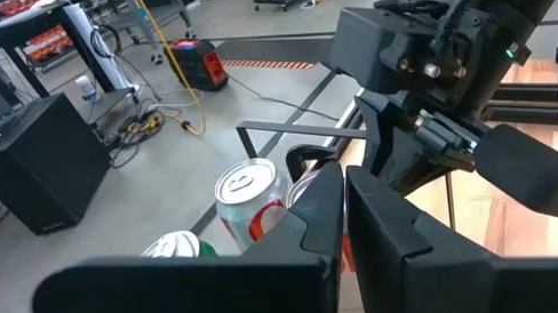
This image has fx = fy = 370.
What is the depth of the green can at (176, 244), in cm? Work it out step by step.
True size ≈ 4.3 cm
Endpoints: (151, 244), (210, 244)
Apparent size = 210 − 151 = 59 px
Distance from the camera = focal length × true size / apparent size = 370 × 4.3 / 59 = 27.0 cm
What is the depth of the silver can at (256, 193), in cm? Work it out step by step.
True size ≈ 5.8 cm
Endpoints: (222, 221), (279, 175)
Apparent size = √((279 − 222)² + (221 − 175)²) = 73 px
Distance from the camera = focal length × true size / apparent size = 370 × 5.8 / 73 = 29.4 cm
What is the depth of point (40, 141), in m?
1.918
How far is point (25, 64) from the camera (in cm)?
264.7
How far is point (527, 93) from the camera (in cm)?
53.6
